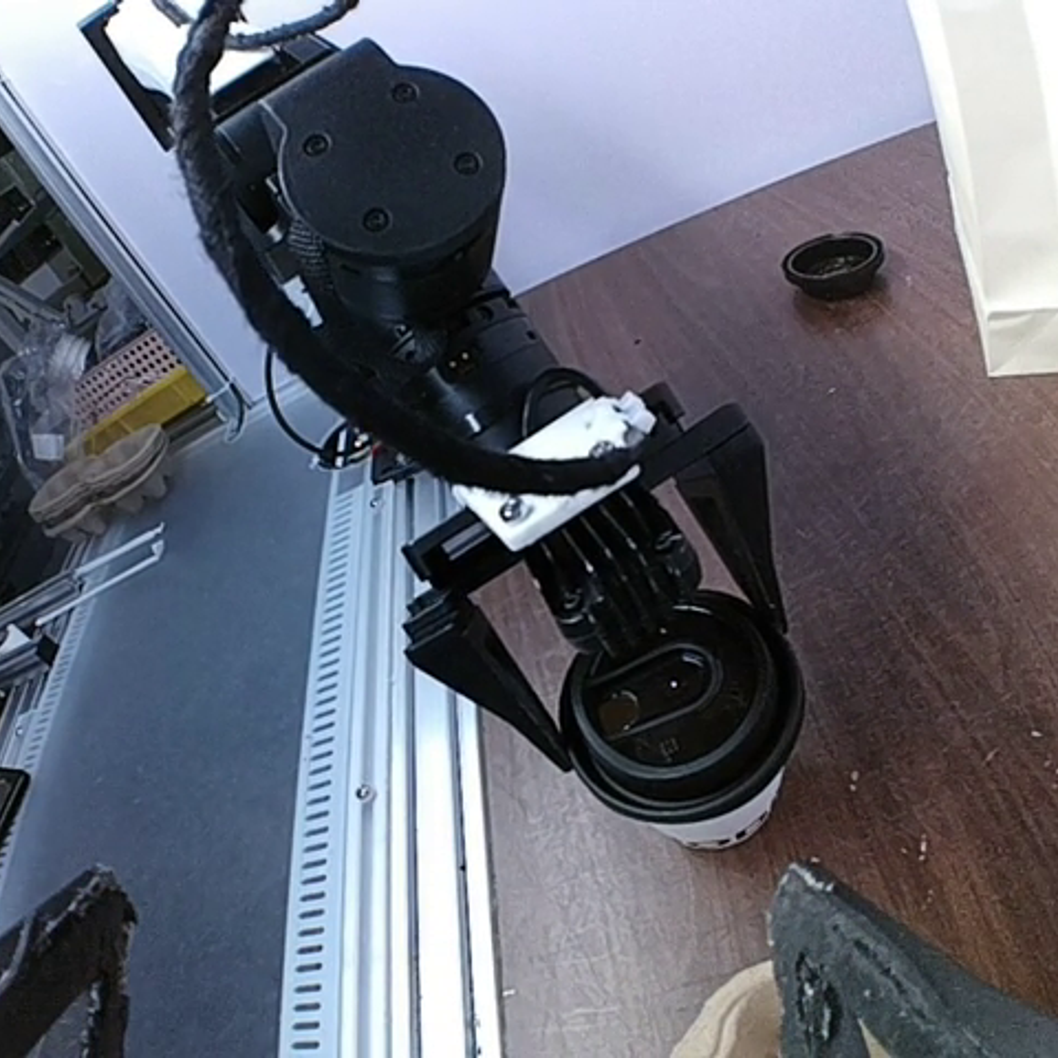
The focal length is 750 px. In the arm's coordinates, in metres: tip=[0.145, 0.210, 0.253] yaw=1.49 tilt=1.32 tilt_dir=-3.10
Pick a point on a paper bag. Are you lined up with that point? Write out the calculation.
Paper bag: at (1026, 104)
Where the gripper would land if it went straight down: below the image
Error right in the image ~ 0.318 m
Error up in the image ~ 0.306 m
Image right, in the arm's axes = (cos(yaw), sin(yaw)) = (cos(1.49), sin(1.49)) = (0.081, 0.997)
Image up, in the arm's axes = (-sin(yaw), cos(yaw)) = (-0.997, 0.081)
Move = error right * image right + error up * image up = 0.318 * (0.081, 0.997) + 0.306 * (-0.997, 0.081) = (-0.279, 0.342) m
New position = tip + move = (0.145, 0.210) + (-0.279, 0.342) = (-0.134, 0.552) m
Length of the move = sqrt((-0.279)**2 + 0.342**2) = 0.441 m
Lined up (within 0.02 m)? 0.441 >= 0.02, so no
